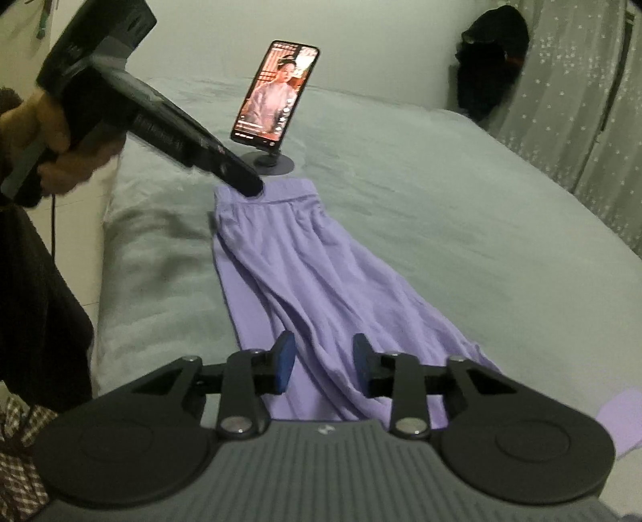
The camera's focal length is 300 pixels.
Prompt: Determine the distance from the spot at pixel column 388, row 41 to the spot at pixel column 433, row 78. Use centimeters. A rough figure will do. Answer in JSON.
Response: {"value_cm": 55}

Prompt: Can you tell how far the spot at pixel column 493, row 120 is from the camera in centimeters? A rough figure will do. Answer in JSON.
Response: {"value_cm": 200}

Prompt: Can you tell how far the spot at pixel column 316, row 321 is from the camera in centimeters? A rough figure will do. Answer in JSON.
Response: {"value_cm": 20}

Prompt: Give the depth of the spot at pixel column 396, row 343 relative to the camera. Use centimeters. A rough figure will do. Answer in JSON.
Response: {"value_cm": 20}

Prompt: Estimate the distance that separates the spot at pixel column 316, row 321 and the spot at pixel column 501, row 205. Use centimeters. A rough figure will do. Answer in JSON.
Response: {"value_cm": 48}

